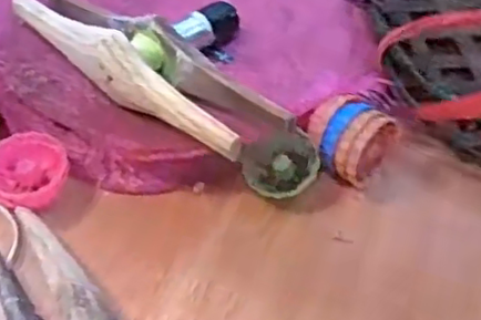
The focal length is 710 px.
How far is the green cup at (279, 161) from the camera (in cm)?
58.5
